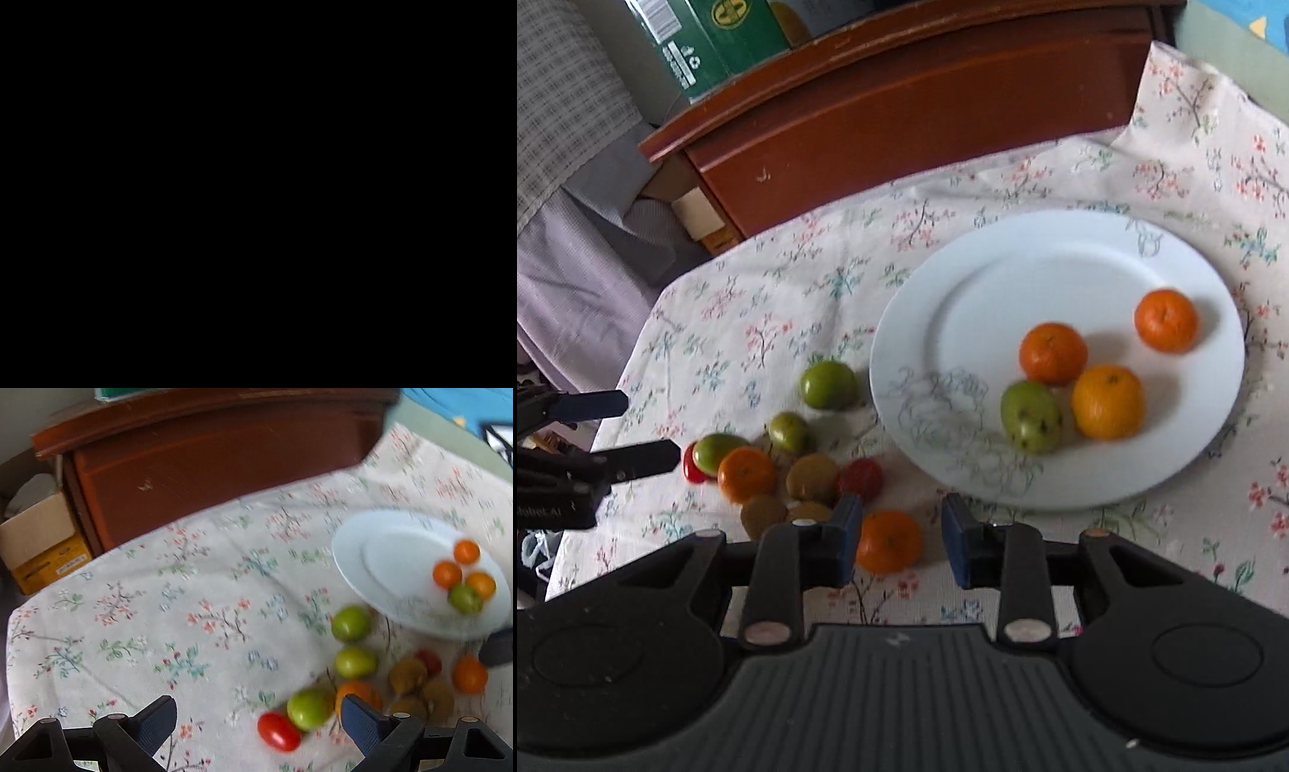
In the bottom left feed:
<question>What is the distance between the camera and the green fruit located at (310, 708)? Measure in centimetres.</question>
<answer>Its depth is about 18.2 cm.</answer>
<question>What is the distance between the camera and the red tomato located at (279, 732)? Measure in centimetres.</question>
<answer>Its depth is about 18.3 cm.</answer>
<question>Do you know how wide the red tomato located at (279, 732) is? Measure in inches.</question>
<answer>About 0.8 in, judging by the image.</answer>
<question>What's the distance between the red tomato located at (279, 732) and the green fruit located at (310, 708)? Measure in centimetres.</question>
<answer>Looks like 2.4 cm.</answer>
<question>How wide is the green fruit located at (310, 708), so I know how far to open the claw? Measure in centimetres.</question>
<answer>About 2.8 cm.</answer>
